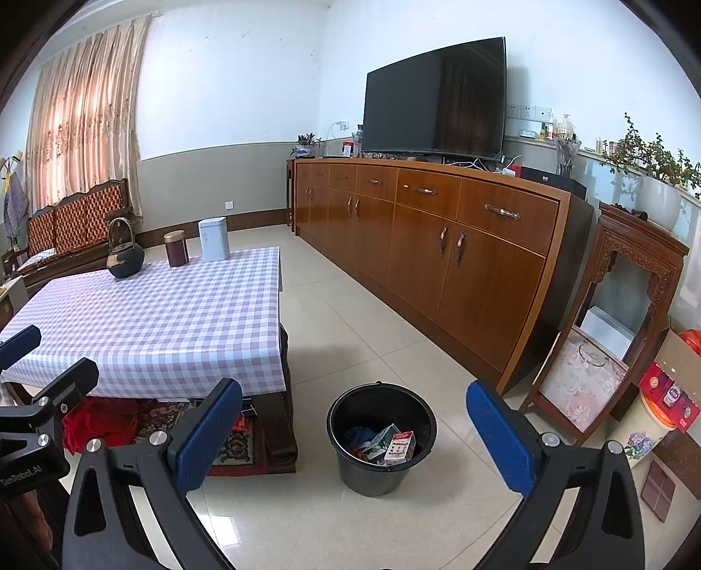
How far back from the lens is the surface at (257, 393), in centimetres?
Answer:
44.8 cm
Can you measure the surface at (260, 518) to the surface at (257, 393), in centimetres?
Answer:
38.3 cm
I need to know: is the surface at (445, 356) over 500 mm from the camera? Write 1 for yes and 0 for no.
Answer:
1
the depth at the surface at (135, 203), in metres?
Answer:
1.967 m
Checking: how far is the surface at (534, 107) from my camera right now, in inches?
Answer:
30.1 in
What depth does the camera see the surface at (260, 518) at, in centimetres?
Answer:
48.1 cm
